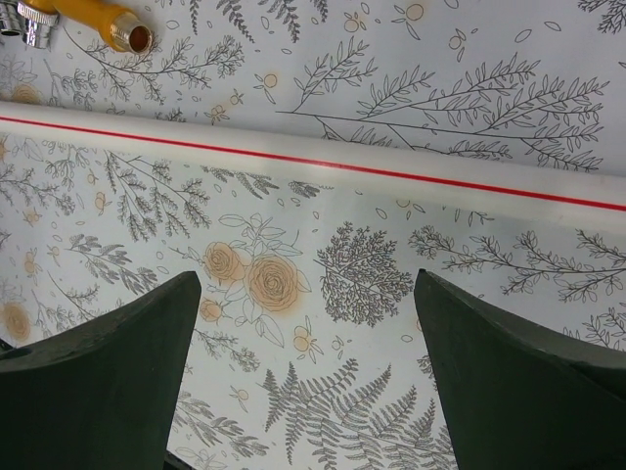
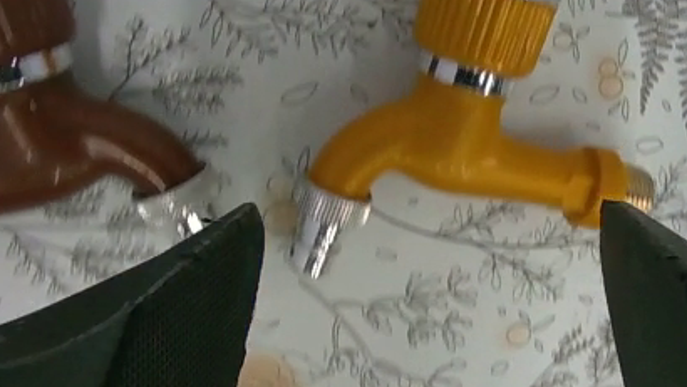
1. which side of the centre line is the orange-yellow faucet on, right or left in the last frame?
right
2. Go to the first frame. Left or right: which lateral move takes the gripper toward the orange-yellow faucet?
left
